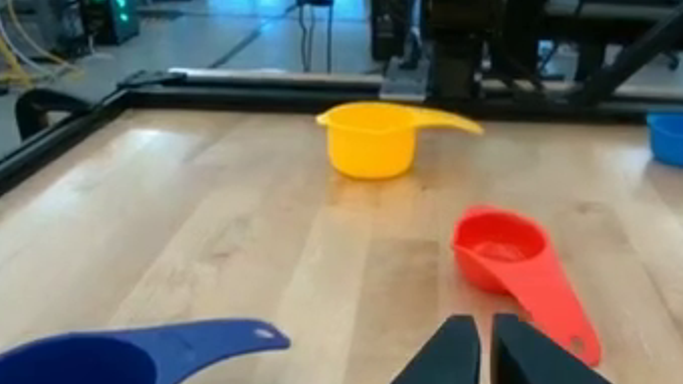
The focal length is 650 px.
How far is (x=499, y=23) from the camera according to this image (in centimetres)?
68.5

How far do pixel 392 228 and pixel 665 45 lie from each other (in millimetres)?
399

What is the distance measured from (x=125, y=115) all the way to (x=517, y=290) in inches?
20.87

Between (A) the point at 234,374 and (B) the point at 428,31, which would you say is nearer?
(A) the point at 234,374

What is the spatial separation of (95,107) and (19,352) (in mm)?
461

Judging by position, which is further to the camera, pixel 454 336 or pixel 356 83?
pixel 356 83

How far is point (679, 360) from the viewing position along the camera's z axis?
0.333 m

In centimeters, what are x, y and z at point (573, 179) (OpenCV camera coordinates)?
(20.9, -1.1, 56.6)

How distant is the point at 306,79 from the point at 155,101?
17.3 centimetres

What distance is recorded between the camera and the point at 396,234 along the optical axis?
482mm

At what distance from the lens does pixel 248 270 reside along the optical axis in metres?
0.440

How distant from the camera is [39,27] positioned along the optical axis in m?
4.837

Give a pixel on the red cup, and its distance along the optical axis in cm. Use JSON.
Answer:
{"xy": [503, 244], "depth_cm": 43.1}

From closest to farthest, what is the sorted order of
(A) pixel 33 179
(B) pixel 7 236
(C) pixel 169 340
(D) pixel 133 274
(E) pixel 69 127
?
(C) pixel 169 340
(D) pixel 133 274
(B) pixel 7 236
(A) pixel 33 179
(E) pixel 69 127

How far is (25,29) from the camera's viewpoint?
485.1 cm

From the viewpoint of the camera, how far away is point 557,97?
0.726 metres

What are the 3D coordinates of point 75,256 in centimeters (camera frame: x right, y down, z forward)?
(-17.8, 4.5, 46.4)

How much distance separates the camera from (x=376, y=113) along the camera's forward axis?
608 mm
